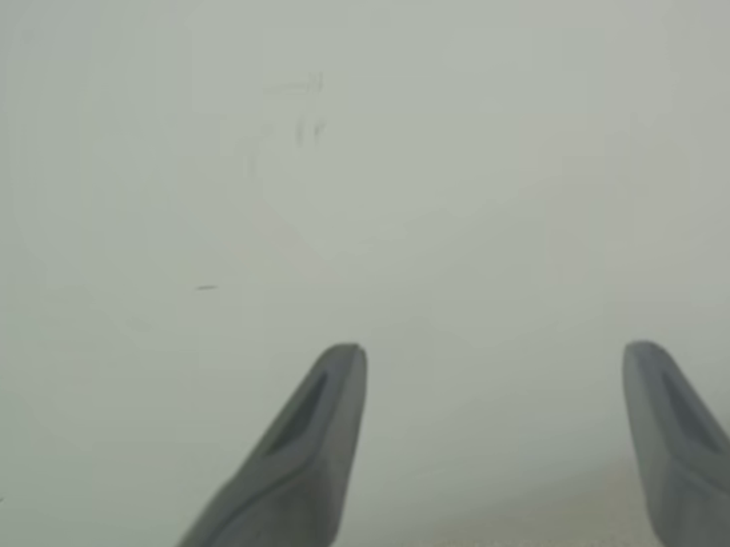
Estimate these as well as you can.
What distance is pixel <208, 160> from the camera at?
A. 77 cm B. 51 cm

B. 51 cm

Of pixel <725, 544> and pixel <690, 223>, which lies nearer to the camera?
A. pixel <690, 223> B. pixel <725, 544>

B. pixel <725, 544>

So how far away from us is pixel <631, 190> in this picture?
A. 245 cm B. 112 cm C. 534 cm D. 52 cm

D. 52 cm

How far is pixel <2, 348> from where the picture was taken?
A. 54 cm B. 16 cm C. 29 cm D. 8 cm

A. 54 cm

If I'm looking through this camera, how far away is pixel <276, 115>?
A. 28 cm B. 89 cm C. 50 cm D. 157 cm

C. 50 cm

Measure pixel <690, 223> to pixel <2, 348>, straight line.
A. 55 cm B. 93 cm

A. 55 cm

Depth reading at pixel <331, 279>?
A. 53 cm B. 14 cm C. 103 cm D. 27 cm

A. 53 cm

